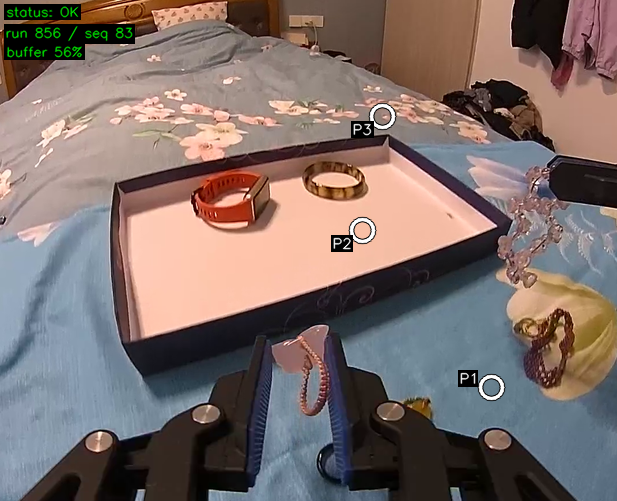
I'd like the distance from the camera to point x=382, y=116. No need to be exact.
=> 32 inches.
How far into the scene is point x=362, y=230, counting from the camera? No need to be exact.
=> 12 inches.
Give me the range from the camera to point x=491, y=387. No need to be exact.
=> 7 inches.
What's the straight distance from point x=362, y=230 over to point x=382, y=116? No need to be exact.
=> 24 inches.
